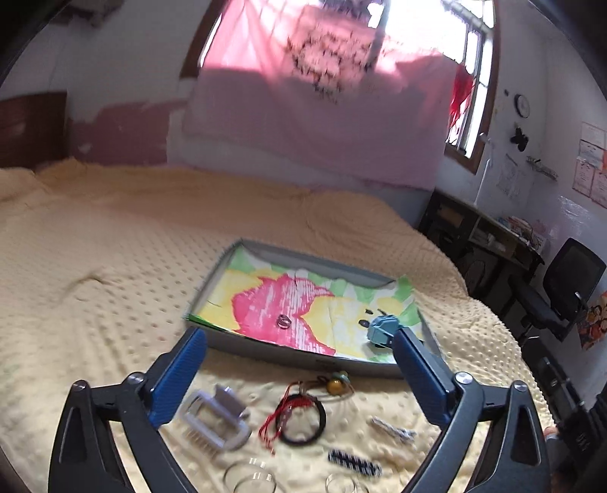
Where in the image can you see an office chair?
[565,292]

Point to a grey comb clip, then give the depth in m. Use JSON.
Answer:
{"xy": [214, 419], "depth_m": 0.162}

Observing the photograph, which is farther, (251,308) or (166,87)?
(166,87)

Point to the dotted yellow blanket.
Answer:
(95, 284)

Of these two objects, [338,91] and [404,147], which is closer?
[338,91]

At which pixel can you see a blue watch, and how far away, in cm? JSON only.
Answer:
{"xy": [384, 331], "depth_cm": 29.4}

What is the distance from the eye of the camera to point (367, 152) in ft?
3.345

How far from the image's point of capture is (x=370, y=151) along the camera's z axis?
3.340 ft

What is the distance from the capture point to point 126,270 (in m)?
0.295

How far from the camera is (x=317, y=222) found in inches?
33.56

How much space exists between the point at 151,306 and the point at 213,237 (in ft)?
0.778

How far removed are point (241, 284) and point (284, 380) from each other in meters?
0.182

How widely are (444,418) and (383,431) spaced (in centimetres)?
18.6

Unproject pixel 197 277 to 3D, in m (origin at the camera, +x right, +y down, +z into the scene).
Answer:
(-0.161, 0.021, 0.342)

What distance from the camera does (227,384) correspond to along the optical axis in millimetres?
210

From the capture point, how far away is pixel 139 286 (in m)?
0.280

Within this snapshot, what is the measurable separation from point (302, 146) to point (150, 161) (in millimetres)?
806

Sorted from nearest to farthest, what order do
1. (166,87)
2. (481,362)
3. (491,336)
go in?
(481,362) < (491,336) < (166,87)

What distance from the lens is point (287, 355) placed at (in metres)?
0.239

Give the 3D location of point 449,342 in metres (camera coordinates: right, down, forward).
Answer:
(0.262, 0.137, 0.333)

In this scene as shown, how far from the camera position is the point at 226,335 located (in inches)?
9.05

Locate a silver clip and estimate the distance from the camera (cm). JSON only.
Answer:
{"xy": [393, 430], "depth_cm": 18.5}

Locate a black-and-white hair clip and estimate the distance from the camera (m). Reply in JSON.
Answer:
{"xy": [355, 462], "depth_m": 0.157}
